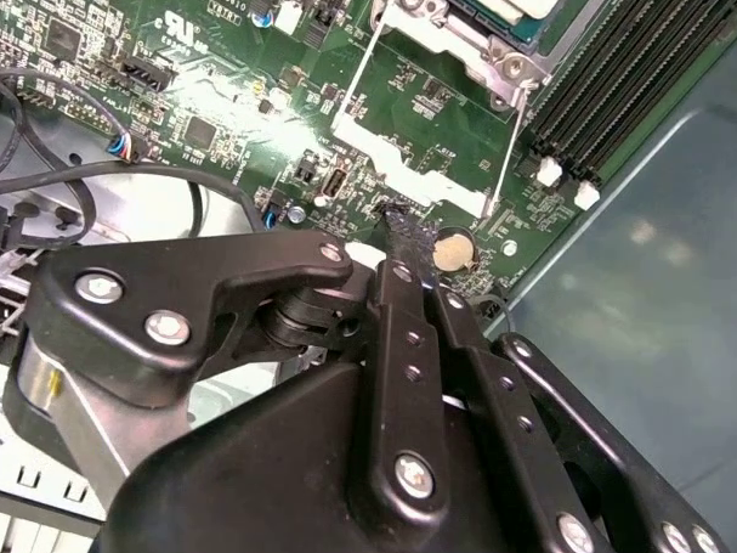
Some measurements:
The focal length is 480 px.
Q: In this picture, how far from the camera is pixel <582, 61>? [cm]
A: 18.4 cm
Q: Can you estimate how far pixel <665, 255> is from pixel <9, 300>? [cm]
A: 25.2 cm
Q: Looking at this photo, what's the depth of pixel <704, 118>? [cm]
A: 18.2 cm
